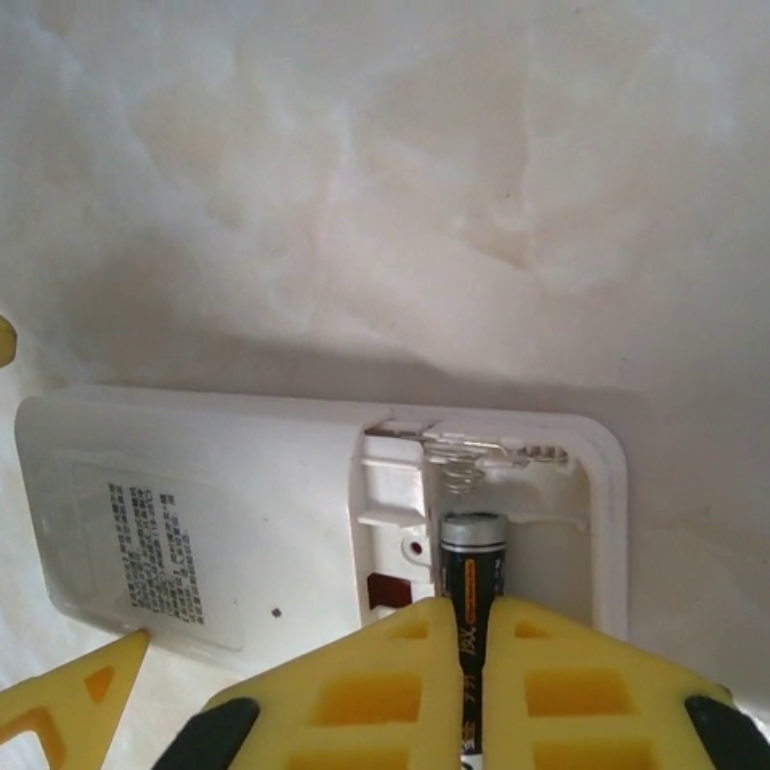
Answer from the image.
Should someone who says the remote at <194, 499> appears left of the gripper in the wrist camera view be corrected?
no

Would the left-right distance between the battery at <472, 555> and the remote at <194, 499> start shrinking if the battery at <472, 555> rolled toward the right of the picture?
no

